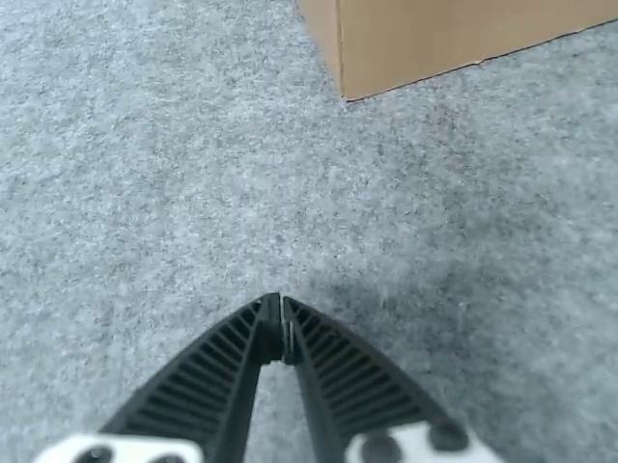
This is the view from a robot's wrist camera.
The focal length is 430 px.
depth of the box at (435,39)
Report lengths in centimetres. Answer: roughly 18.9 cm
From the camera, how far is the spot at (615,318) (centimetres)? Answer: roughly 15.6 cm
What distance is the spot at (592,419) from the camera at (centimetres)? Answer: roughly 14.4 cm
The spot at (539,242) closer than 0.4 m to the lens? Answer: yep
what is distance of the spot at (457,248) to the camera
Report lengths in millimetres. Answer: roughly 173 mm
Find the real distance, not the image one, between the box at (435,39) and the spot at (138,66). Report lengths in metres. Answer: roughly 0.151 m
